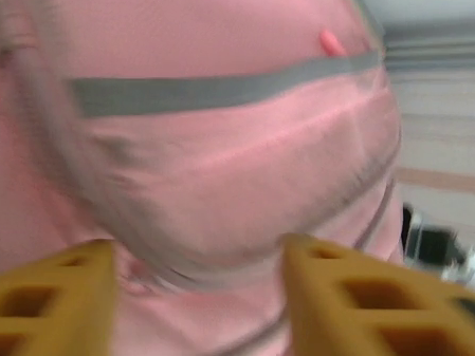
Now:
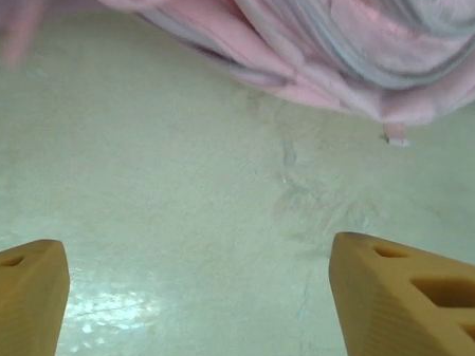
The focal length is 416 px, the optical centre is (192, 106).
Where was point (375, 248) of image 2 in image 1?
on the gripper
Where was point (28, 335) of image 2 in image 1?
on the gripper
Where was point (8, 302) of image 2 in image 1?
on the gripper
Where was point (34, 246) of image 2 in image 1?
on the gripper
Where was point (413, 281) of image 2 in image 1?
on the gripper
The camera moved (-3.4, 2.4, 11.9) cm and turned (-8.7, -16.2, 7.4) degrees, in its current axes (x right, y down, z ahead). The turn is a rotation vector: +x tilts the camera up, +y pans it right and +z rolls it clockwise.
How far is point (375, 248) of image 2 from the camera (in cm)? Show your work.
In image 1: it moves with the camera, so can't triangulate
Depth by eye ≈ 8.2 cm
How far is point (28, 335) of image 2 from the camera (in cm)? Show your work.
In image 1: it moves with the camera, so can't triangulate
Depth by eye ≈ 7.5 cm
